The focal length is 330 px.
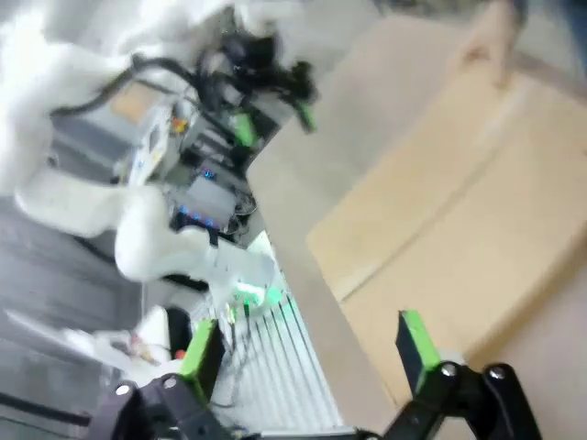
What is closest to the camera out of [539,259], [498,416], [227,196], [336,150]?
[498,416]

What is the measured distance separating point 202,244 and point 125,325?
2975 mm

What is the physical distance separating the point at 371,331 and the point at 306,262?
27.6cm

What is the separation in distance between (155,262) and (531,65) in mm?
745

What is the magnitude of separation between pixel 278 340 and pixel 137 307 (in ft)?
10.070

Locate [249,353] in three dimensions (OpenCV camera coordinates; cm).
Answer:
(-11.9, 30.7, 76.3)

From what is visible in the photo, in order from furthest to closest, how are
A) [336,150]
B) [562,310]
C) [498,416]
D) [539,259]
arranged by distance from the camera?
[336,150], [562,310], [539,259], [498,416]

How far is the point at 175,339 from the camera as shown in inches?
44.14

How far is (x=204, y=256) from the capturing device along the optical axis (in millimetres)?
699

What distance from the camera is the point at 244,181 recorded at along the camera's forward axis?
2.301 m

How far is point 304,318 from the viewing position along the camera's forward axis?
52.2 centimetres

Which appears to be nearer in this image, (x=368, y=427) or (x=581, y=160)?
(x=581, y=160)

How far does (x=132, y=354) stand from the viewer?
84.8 cm

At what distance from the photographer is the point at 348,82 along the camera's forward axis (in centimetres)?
70.8

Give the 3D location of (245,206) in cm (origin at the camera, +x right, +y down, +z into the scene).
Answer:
(-38.1, -14.7, 238.5)

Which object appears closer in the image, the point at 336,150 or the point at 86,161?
the point at 336,150

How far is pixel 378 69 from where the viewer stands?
650 millimetres

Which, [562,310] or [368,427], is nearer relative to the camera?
[562,310]

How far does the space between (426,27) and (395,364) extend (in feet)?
2.180

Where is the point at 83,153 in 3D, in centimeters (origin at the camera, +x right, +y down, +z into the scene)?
(-298.3, -102.0, 387.8)

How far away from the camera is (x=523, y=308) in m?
0.204

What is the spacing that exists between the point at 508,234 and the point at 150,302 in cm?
325.0

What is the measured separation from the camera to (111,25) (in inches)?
146.73
